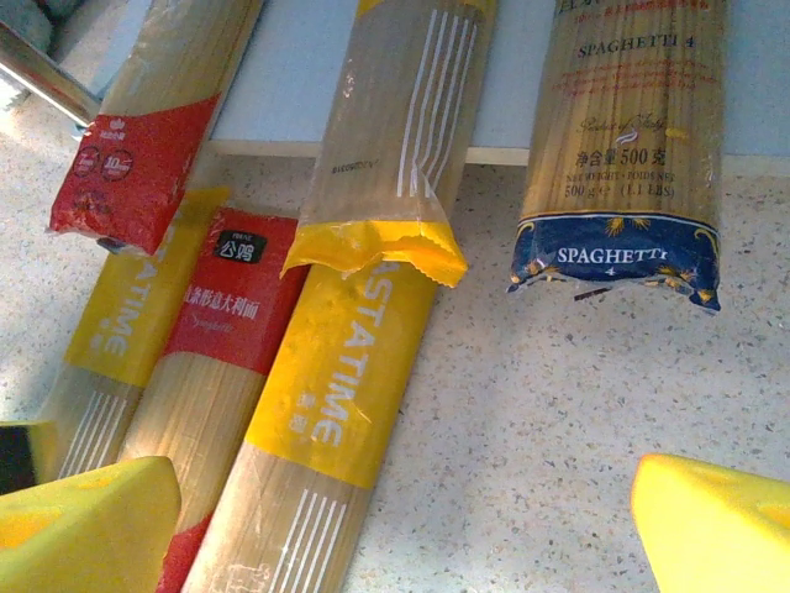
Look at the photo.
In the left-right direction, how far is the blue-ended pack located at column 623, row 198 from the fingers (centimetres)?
Approximately 8.7 cm right.
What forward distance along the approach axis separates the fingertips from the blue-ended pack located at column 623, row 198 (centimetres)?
11.9 cm.
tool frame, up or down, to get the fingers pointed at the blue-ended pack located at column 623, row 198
It's up in the gripper's frame.
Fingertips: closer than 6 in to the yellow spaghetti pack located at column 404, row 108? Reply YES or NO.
NO.
